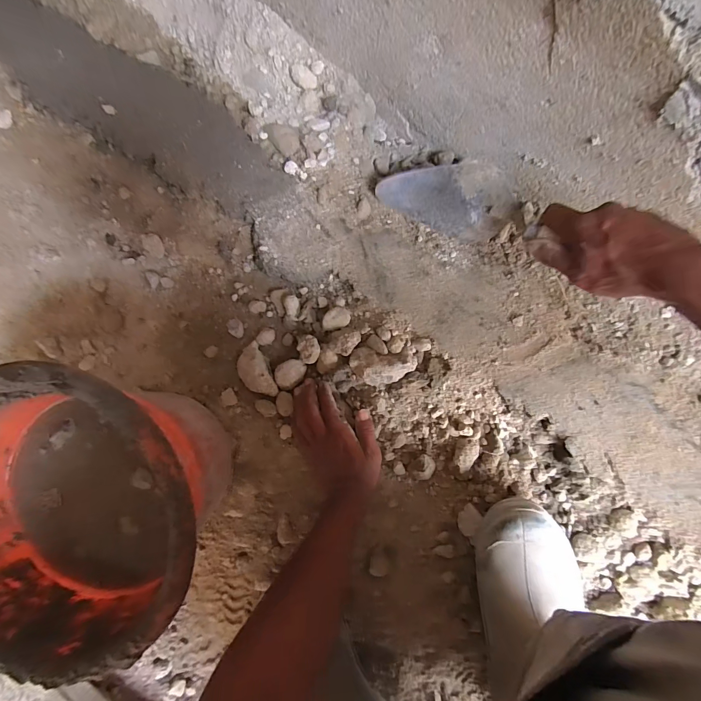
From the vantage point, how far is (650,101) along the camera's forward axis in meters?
0.28

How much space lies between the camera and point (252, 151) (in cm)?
49.0

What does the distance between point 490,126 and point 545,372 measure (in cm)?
29.1

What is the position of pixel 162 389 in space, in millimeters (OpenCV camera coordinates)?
(-269, 56, 514)

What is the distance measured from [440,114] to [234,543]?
0.62m

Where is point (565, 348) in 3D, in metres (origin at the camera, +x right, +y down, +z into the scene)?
(0.258, -0.002, 0.430)

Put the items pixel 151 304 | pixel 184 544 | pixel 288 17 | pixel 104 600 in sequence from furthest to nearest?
pixel 151 304, pixel 288 17, pixel 104 600, pixel 184 544

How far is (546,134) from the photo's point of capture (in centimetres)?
37.1

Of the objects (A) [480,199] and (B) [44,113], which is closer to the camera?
(A) [480,199]

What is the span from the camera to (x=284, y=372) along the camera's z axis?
468 mm

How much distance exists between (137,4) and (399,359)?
63.2cm

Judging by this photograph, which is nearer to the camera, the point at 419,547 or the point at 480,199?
the point at 480,199

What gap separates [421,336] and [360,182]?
22.9 cm

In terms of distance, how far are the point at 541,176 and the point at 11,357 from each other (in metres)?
0.80

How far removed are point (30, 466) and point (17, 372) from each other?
0.546 ft

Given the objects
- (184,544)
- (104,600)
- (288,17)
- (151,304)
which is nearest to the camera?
(184,544)

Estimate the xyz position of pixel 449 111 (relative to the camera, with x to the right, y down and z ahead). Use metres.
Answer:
(0.117, -0.282, 0.424)

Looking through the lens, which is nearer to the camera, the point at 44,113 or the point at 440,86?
the point at 440,86

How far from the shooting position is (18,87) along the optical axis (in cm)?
54.8

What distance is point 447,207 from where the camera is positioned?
17.51 inches

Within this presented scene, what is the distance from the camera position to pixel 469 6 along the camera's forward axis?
0.30 metres

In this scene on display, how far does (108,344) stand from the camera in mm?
535

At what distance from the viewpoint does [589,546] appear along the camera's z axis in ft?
1.38
